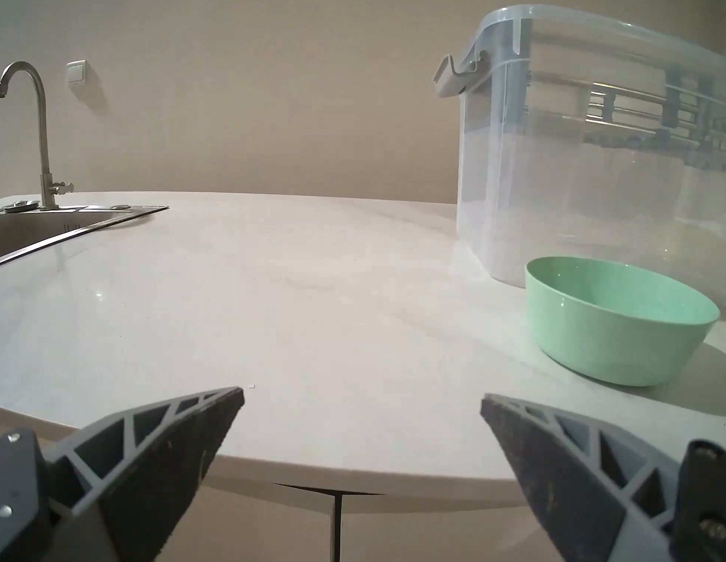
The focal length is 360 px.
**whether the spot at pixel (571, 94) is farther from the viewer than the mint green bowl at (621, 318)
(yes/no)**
Yes

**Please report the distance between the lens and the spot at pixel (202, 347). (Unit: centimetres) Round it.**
It's roughly 21 centimetres from the lens.

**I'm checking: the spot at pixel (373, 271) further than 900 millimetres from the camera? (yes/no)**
No

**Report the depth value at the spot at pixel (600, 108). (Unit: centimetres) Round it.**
27 centimetres, roughly.

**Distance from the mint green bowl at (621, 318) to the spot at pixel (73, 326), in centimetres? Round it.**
Estimated: 32 centimetres.

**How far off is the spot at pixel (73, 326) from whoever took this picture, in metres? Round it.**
About 0.22 metres.

